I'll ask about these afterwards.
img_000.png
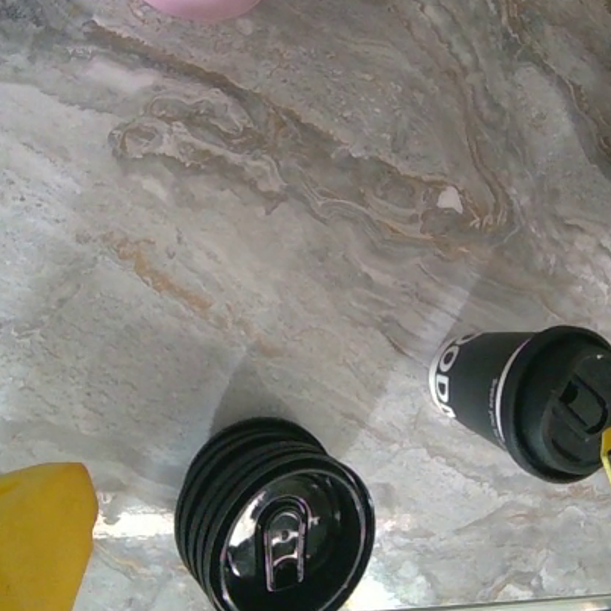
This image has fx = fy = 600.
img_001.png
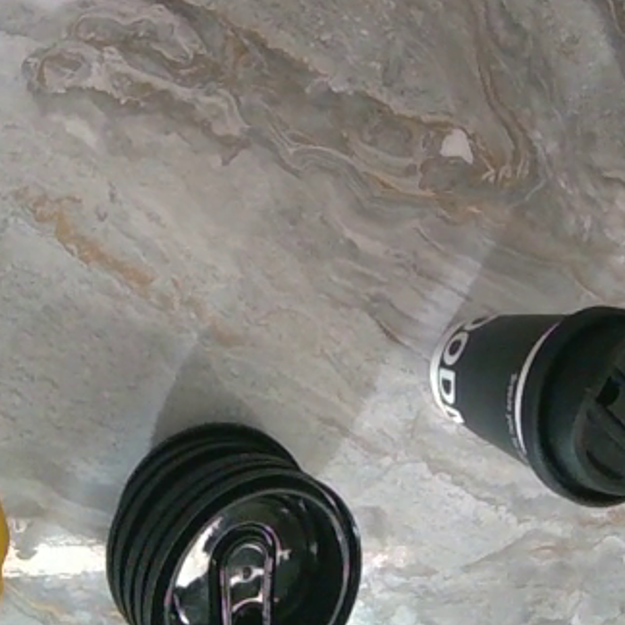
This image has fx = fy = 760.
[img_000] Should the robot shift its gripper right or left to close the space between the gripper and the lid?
right
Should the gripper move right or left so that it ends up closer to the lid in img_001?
right
